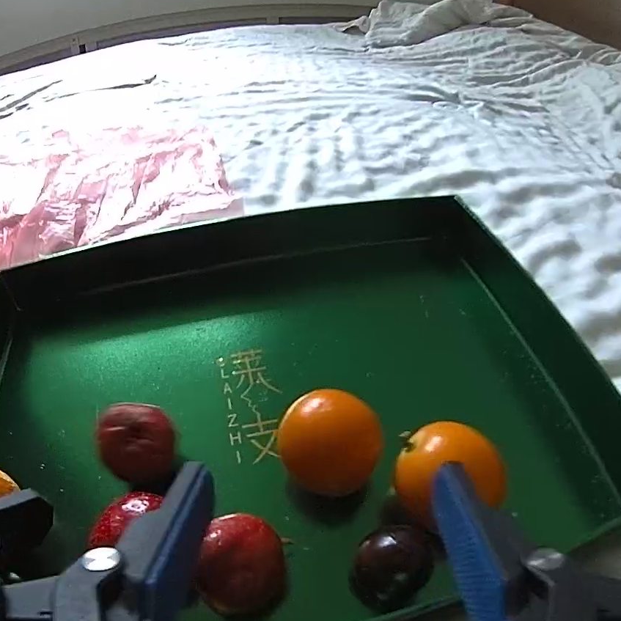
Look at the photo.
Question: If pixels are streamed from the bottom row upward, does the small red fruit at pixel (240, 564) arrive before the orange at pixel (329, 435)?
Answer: yes

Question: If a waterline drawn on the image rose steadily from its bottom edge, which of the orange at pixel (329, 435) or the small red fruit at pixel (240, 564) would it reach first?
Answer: the small red fruit

